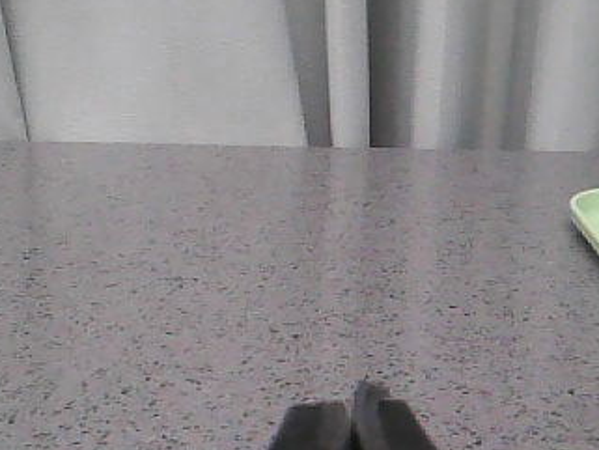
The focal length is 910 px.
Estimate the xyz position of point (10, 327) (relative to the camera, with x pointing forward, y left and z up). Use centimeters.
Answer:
(37.2, 11.5, -4.1)

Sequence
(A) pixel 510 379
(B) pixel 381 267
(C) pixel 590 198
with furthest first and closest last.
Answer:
(C) pixel 590 198
(B) pixel 381 267
(A) pixel 510 379

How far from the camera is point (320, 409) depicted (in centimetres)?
11.6

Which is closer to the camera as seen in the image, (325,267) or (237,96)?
(325,267)

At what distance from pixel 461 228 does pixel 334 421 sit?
1.240 feet

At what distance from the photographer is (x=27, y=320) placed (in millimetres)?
377

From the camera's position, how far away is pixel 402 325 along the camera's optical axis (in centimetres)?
37.1

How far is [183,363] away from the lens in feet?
1.119

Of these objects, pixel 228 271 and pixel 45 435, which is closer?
pixel 45 435

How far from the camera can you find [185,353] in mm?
347

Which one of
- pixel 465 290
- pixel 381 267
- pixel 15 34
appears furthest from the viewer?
pixel 15 34

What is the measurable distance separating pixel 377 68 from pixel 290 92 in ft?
0.216

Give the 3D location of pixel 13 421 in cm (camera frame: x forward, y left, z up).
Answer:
(30.4, 9.3, -6.4)

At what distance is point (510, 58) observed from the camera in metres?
0.649

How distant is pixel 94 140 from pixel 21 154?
5.3 centimetres

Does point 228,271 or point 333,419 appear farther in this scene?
point 228,271

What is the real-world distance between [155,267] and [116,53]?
0.824 feet

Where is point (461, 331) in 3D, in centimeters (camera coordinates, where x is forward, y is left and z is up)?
(36.5, -6.5, -4.3)

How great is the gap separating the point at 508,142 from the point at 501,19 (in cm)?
8.9

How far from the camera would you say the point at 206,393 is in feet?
1.050

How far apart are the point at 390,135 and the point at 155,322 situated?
334 millimetres

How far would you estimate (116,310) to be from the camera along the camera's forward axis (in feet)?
1.267

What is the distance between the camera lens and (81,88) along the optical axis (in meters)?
0.645
